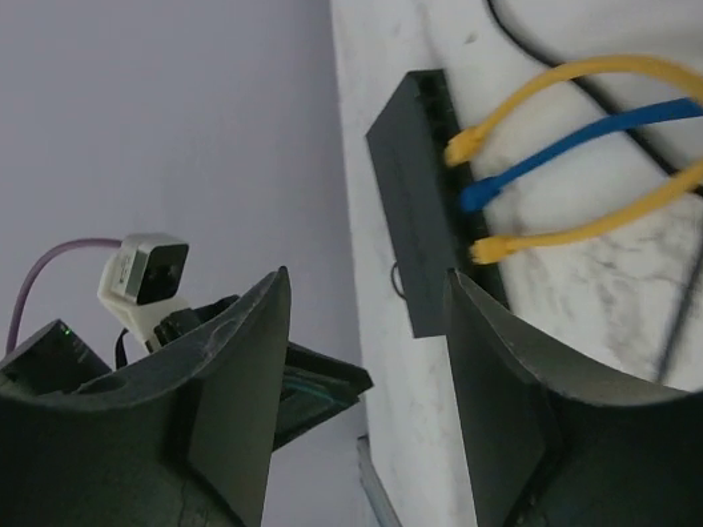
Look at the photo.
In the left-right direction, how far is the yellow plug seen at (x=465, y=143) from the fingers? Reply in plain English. 2.1 in right, roughly.
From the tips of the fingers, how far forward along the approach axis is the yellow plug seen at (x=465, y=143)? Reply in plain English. Approx. 5.1 in.
